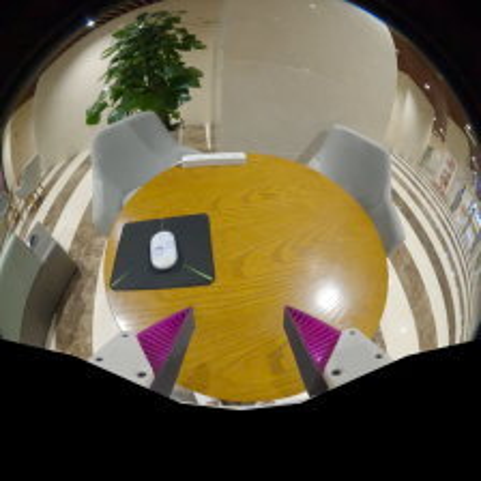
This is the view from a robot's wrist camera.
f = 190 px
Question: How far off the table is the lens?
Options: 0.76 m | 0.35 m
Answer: 0.35 m

